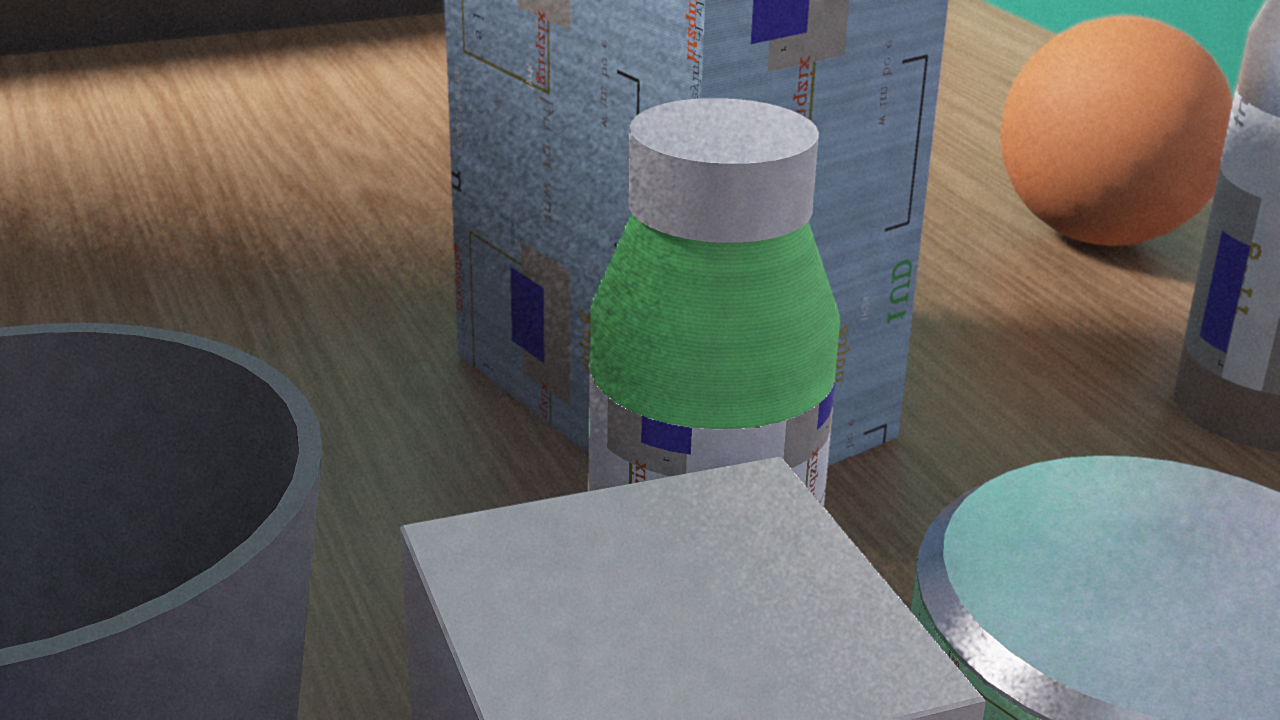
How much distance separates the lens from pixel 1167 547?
0.903 ft

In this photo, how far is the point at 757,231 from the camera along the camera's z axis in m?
0.244

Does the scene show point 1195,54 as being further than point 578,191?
Yes

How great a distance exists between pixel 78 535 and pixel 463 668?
0.080 metres

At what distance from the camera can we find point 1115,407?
0.389 m

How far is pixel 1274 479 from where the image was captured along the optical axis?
14.23 inches

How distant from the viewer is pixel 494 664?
20.3 centimetres

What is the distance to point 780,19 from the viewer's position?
29.7 centimetres

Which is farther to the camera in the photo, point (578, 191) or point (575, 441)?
point (575, 441)

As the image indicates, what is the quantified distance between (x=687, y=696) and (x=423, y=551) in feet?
0.156

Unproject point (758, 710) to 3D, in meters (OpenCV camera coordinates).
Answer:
(0.015, 0.044, 0.196)

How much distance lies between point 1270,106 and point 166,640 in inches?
10.49

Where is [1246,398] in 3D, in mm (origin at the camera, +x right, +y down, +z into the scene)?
(142, 9, 370)

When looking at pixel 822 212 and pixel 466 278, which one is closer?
pixel 822 212

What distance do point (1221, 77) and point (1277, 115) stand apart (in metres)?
0.111

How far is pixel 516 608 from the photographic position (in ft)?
0.700

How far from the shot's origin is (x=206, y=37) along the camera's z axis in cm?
64.0

